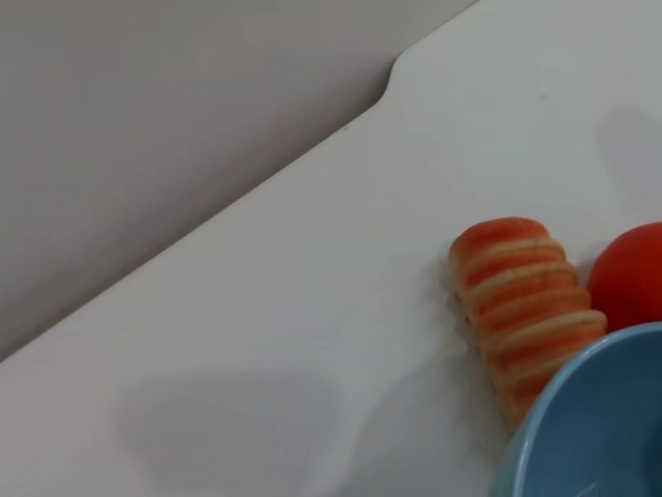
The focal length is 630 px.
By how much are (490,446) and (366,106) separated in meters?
0.269

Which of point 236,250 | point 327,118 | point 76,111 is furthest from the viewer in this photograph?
point 327,118

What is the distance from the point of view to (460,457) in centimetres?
30.1

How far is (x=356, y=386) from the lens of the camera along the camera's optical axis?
320 mm

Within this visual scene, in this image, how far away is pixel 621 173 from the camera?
40.1cm

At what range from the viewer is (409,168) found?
403 millimetres

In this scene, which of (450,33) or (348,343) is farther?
(450,33)

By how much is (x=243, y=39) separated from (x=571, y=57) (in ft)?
0.839

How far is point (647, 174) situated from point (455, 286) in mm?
162

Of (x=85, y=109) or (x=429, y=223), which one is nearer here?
(x=85, y=109)

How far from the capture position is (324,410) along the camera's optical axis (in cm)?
31.3

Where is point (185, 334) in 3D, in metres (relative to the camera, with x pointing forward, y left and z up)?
(0.336, 0.074, -0.045)

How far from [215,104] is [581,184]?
229 mm

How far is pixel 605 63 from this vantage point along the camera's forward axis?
45.9 cm

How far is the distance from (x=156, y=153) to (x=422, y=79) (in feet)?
0.665

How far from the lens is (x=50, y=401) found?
12.42 inches

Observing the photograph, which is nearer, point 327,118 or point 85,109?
point 85,109

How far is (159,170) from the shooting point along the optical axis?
0.360m

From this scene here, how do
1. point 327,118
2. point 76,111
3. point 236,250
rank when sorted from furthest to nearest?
point 327,118
point 236,250
point 76,111

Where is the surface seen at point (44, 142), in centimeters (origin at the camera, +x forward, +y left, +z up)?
(29.5, 12.9, 5.1)

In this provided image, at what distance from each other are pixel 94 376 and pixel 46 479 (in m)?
0.052

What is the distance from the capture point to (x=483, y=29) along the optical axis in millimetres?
481

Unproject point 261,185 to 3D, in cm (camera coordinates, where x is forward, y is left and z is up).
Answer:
(39.5, 3.9, 4.1)
